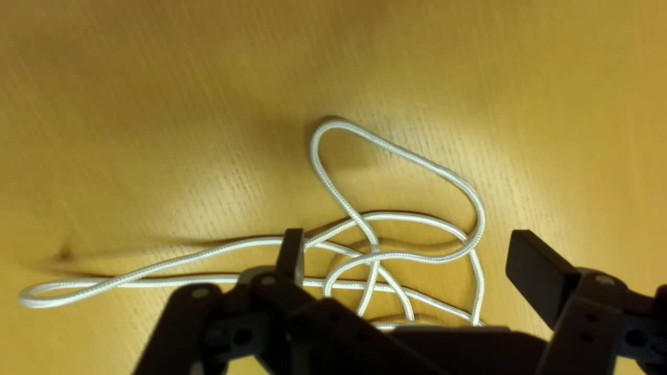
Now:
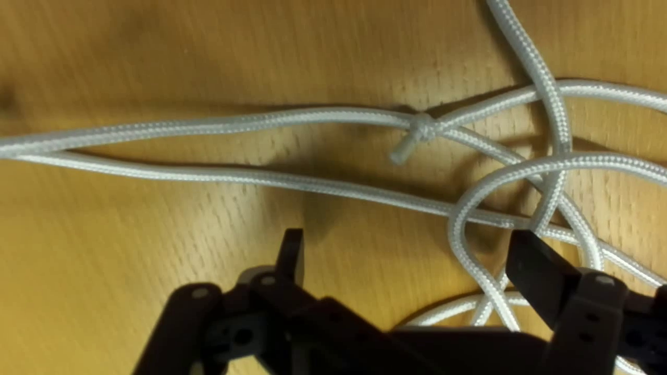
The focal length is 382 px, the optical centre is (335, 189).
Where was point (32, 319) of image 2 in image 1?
out of view
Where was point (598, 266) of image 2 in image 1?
[409, 306]
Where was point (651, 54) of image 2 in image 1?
[414, 197]
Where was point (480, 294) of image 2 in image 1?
hidden
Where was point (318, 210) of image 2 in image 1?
hidden
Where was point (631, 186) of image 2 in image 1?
[421, 260]
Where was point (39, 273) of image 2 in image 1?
[83, 350]
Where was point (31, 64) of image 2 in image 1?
[81, 234]
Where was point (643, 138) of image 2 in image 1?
[421, 236]
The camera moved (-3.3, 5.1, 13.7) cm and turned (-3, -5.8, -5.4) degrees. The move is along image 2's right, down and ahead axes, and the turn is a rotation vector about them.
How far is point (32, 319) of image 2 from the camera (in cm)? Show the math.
Match in image 1: out of view, so can't triangulate
Depth ≈ 18.9 cm
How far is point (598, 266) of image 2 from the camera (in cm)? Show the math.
Match in image 1: (409, 306)
Lens distortion: small
Without the rotation = (409, 306) rotated by (3, 5.8, 5.4) degrees = (438, 295)
Parallax in x = 438 − 598 = -160 px
Pixels from centre = 438 − 335 = 103 px
Depth = (focal length × move right − pixels from centre × move ahead) / parallax = (382 × (-3.3) − 103 × 13.7) / (-160) = (-1260.6 − 1411.1) / (-160) = -2671.7 / (-160) = 16.7 cm
